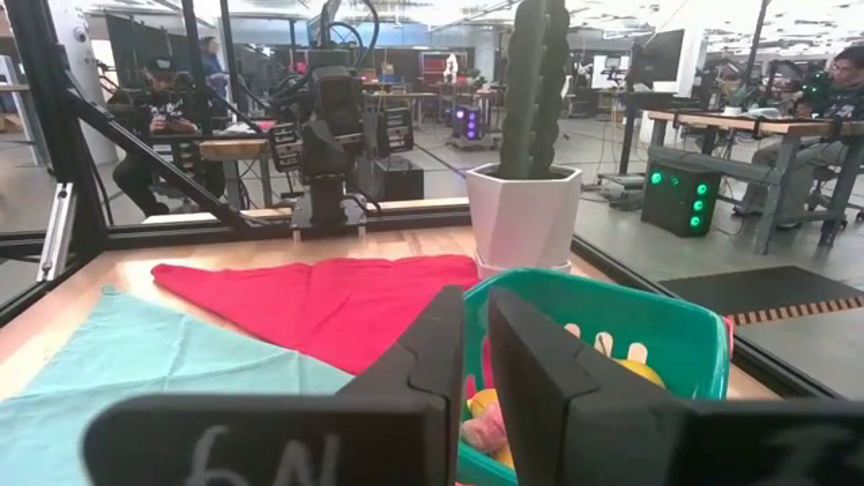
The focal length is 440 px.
**Question:** is the basket near x=608, y=336 on the gripper's right side
**Answer:** Yes

**Question:** What's the remaining forward stroke to the basket near x=608, y=336?
**Answer:** Projected onto the approach axis, the distance from the fingertips to the basket near x=608, y=336 comes to 21.9 centimeters.

**Question:** How big a vertical shift, in the gripper's frame, aims the gripper at the basket near x=608, y=336?
**Answer:** From the hand camera's perspective, the basket near x=608, y=336 is offset from the gripper centerline by 14.9 centimeters down.

